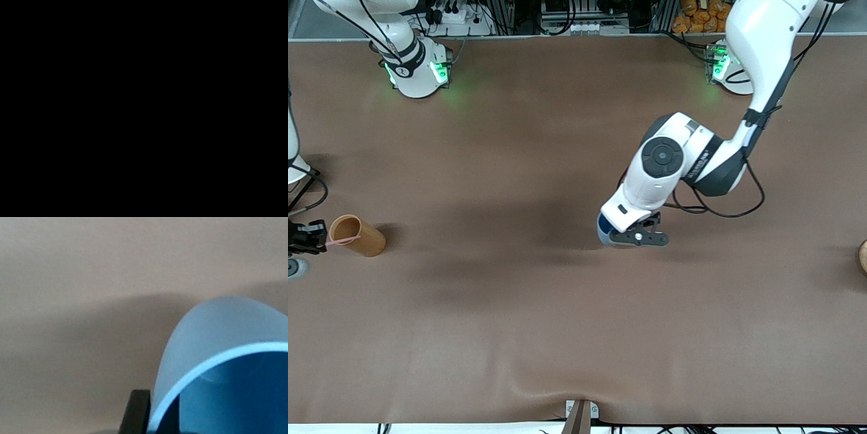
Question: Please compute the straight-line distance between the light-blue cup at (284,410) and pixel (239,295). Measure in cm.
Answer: 9.1

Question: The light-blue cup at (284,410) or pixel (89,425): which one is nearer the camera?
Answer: light-blue cup at (284,410)

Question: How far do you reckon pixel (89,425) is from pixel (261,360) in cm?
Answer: 12.9

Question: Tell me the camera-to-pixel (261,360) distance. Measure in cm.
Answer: 24.7

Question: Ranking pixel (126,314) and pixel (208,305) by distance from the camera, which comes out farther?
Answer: pixel (126,314)

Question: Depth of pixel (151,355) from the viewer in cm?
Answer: 28.4

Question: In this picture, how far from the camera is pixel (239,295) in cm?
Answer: 27.1

